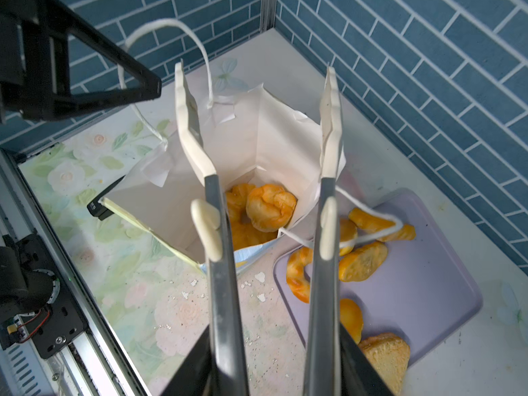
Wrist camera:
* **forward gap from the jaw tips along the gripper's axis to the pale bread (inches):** 7
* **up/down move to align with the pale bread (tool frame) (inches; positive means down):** 12
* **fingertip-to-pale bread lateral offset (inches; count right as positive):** 8
